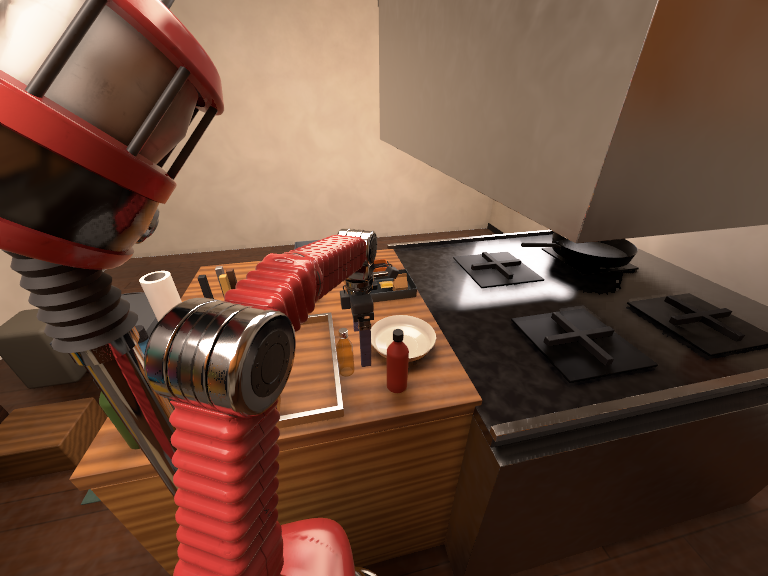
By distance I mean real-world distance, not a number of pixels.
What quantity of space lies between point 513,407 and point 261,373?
2.586ft

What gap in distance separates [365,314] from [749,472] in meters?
1.72

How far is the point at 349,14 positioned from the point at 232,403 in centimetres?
391.9

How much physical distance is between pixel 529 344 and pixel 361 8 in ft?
11.74

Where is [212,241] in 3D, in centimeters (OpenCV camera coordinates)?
(-210.9, -57.2, 385.3)

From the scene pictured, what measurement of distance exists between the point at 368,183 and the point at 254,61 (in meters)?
1.64

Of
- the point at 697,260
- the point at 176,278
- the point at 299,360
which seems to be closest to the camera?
the point at 299,360

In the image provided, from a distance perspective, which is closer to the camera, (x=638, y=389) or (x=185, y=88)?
(x=185, y=88)

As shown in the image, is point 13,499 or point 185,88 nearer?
point 185,88

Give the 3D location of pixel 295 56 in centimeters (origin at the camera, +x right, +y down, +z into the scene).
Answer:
(-88.1, -230.5, 312.0)

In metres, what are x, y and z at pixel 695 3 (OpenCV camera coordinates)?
(0.313, -0.286, 0.315)

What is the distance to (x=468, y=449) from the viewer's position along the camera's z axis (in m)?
0.95

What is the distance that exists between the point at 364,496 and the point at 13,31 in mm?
1159

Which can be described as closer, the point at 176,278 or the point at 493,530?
the point at 493,530

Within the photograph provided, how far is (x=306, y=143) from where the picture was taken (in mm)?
3530

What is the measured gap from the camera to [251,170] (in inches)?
139.76

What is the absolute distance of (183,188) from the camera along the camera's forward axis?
3.50 metres

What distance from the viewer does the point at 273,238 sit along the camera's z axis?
399.5cm

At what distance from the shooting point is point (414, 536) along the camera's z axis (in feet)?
4.03

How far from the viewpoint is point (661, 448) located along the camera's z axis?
92.6cm

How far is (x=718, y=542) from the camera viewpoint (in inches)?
52.66

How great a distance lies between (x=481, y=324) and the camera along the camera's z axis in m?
1.19

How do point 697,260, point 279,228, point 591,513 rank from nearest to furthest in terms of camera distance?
point 591,513 < point 697,260 < point 279,228
